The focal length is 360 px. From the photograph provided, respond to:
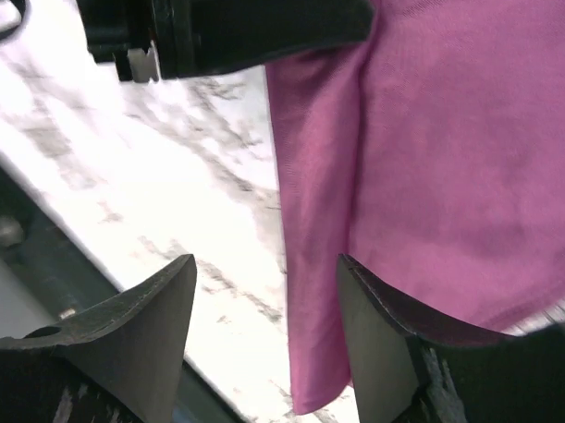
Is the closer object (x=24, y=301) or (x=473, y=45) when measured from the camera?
(x=473, y=45)

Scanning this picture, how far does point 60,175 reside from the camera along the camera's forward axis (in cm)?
29.8

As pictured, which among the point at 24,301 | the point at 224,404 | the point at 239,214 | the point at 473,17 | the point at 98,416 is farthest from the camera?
the point at 24,301

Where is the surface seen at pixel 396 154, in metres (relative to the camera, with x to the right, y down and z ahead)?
(0.056, -0.028, 0.178)

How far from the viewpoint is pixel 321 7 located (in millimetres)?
129

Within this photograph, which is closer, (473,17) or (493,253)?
(473,17)

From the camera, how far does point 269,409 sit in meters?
0.298

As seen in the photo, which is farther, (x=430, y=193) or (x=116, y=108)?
(x=116, y=108)

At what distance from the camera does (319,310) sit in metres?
0.200

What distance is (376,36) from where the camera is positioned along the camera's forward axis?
6.39 inches

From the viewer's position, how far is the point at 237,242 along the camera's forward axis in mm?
243

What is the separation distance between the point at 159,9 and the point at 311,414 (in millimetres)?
285

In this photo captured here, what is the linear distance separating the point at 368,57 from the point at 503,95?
0.059 m

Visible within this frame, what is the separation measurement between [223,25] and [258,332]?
21.3 centimetres

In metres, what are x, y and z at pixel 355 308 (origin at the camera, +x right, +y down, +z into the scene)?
(0.022, 0.030, 0.111)

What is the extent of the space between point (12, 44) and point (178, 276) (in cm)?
25.9

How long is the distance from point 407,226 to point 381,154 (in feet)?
0.133

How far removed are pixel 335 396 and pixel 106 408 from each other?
175mm

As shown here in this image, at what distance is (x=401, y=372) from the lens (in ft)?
0.229

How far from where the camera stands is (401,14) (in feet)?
0.508

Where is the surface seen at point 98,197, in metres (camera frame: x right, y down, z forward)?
(-0.147, -0.011, 0.288)

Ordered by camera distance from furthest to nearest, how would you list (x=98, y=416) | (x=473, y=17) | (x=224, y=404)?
(x=224, y=404) > (x=473, y=17) > (x=98, y=416)

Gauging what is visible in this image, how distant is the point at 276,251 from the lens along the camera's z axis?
0.763 ft
